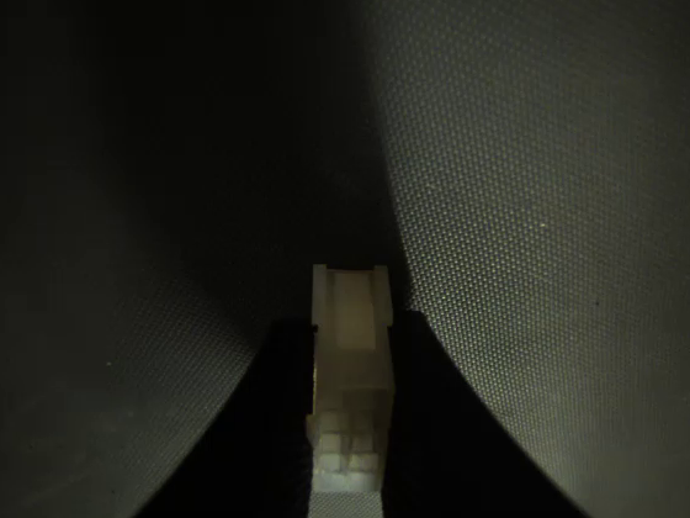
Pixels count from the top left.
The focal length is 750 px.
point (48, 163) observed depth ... 4.6 inches
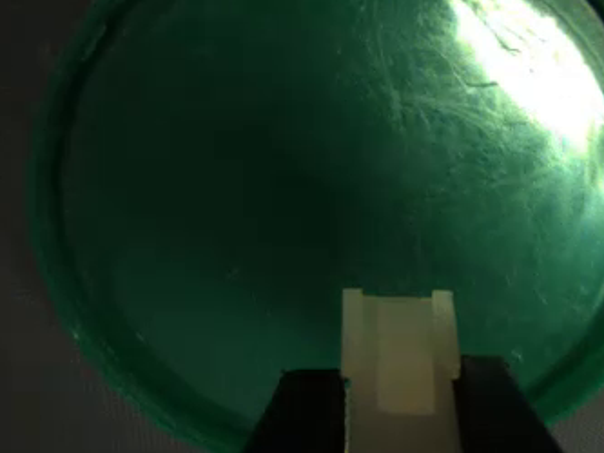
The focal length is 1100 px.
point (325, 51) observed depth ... 6.4 inches
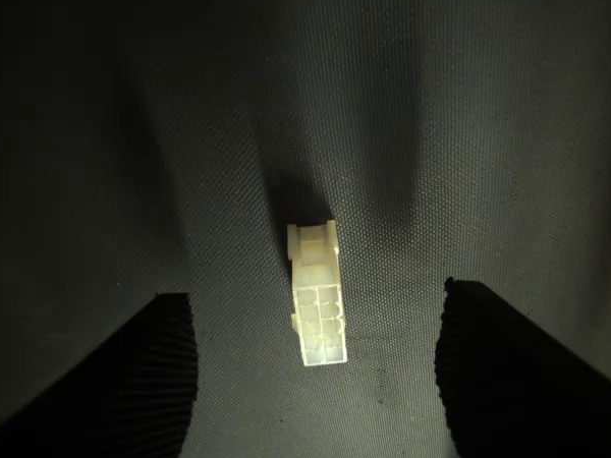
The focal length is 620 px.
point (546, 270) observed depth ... 6.8 inches
